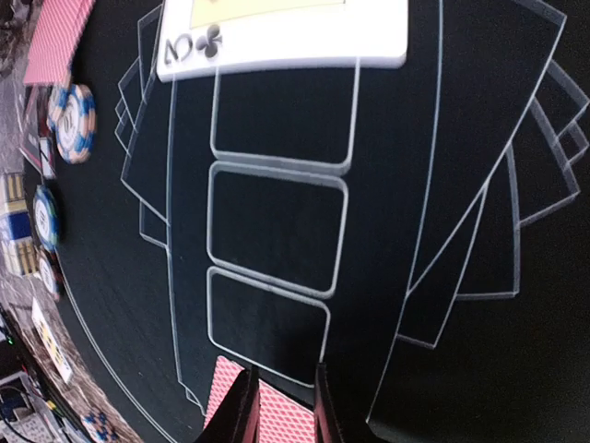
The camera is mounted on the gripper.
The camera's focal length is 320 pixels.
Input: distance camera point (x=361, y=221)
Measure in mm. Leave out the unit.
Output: 79
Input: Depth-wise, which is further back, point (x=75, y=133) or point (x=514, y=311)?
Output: point (x=75, y=133)
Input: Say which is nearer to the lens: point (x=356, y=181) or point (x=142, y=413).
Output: point (x=356, y=181)
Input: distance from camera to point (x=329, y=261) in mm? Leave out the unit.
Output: 85
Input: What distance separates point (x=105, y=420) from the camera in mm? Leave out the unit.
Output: 217
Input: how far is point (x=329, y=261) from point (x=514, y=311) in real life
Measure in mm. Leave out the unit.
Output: 52
